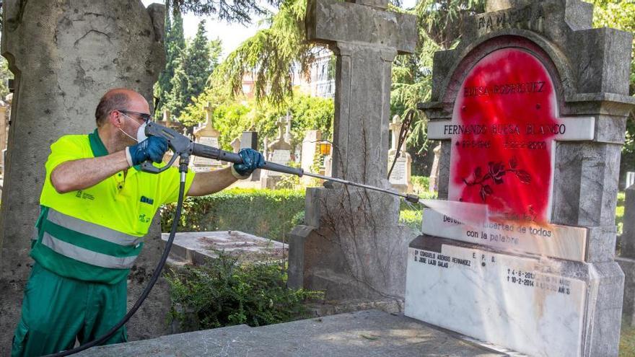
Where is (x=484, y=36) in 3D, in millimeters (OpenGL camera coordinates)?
(897, 763, -3068)

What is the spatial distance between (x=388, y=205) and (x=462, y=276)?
6.85ft

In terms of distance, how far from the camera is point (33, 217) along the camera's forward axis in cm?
349

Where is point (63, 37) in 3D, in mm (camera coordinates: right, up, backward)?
(-1555, 860, -3494)

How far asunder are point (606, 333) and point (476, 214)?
0.84 m

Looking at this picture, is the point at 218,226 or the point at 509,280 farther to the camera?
the point at 218,226

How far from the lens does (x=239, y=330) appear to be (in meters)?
2.60

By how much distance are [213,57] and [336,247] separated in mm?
47867

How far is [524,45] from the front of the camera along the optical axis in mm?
2863

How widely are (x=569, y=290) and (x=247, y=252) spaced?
5.34 metres

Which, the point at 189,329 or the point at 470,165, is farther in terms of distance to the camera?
the point at 189,329

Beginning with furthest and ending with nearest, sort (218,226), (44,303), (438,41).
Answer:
(438,41), (218,226), (44,303)

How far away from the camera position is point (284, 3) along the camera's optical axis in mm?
7293

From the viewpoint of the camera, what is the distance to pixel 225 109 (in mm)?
37031

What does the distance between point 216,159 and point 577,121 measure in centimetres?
168

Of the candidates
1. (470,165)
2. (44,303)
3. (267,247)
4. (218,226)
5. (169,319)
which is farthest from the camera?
(218,226)

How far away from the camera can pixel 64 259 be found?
247 cm

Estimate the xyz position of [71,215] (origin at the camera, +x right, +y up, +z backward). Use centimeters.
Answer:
(-106, -16, -247)

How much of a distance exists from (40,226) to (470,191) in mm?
2183

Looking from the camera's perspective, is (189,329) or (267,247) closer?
(189,329)

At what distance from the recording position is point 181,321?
4.00 metres

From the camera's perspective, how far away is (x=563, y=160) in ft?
8.96

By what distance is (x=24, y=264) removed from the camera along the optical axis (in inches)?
138
